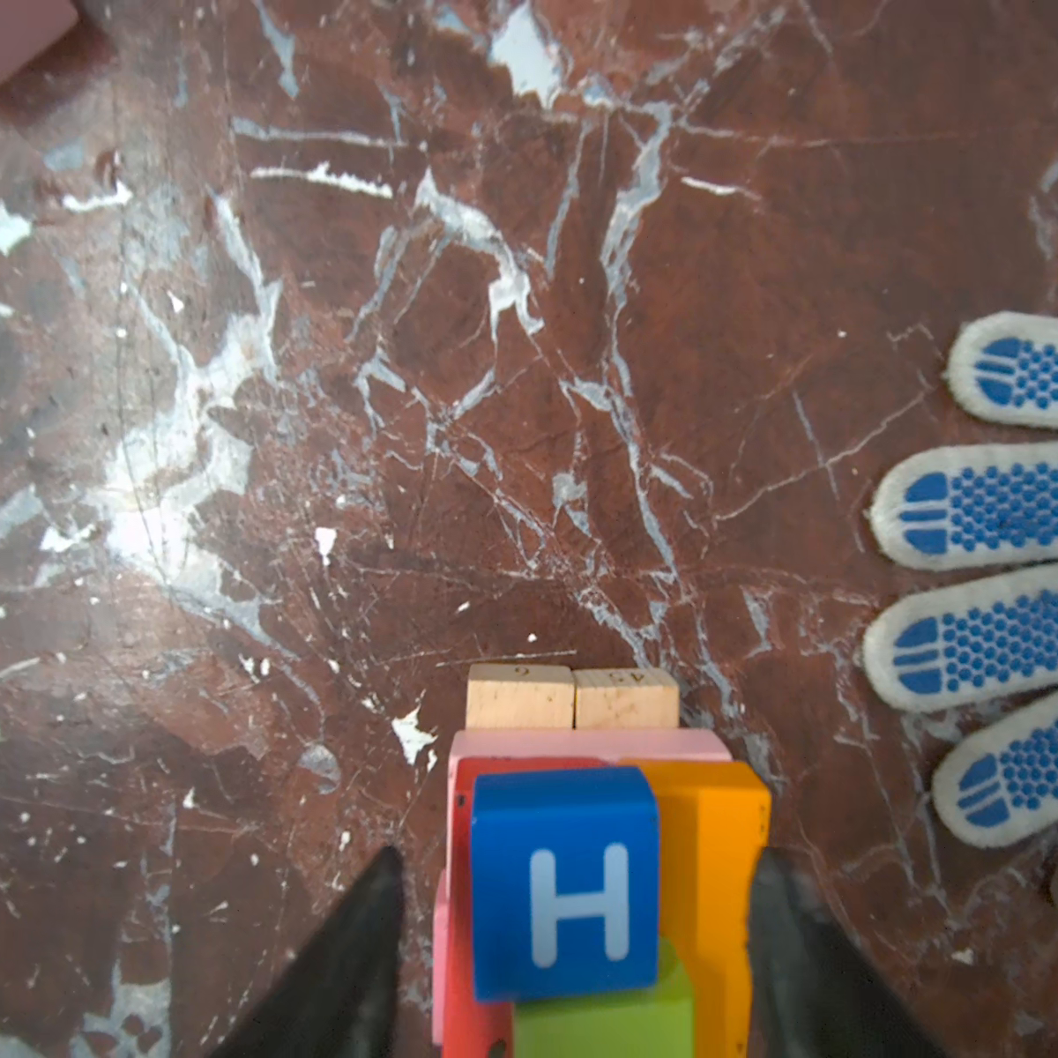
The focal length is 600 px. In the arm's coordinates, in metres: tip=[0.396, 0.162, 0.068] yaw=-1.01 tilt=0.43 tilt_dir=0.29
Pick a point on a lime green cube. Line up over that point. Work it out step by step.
Lime green cube: at (618, 1023)
Where the gripper would land: (563, 875)
Offset right in the image ~ 0.009 m
Offset up in the image ~ -0.023 m
Image right, in the arm's axes = (cos(yaw), sin(yaw)) = (cos(-1.01), sin(-1.01)) = (0.532, -0.847)
Image up, in the arm's axes = (-sin(yaw), cos(yaw)) = (0.847, 0.532)
Move = offset right * image right + offset up * image up = 0.009 * (0.532, -0.847) + (-0.023) * (0.847, 0.532) = (-0.015, -0.020) m
Goal = tip + move = (0.396, 0.162) + (-0.015, -0.020) = (0.381, 0.142) m
Distance to move = sqrt((-0.015)**2 + (-0.020)**2) = 0.025 m
Already lined up (within 0.02 m)? 0.025 >= 0.02, so no
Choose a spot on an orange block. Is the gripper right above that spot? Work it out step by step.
Orange block: at (711, 799)
Where the gripper would land: (563, 875)
Offset right in the image ~ 0.030 m
Offset up in the image ~ 0.002 m
Image right, in the arm's axes = (cos(yaw), sin(yaw)) = (cos(-1.01), sin(-1.01)) = (0.532, -0.847)
Image up, in the arm's axes = (-sin(yaw), cos(yaw)) = (0.847, 0.532)
Move = offset right * image right + offset up * image up = 0.030 * (0.532, -0.847) + 0.002 * (0.847, 0.532) = (0.018, -0.024) m
Goal = tip + move = (0.396, 0.162) + (0.018, -0.024) = (0.414, 0.138) m
Distance to move = sqrt(0.018**2 + (-0.024)**2) = 0.030 m
Lined up (within 0.02 m)? 0.030 >= 0.02, so no
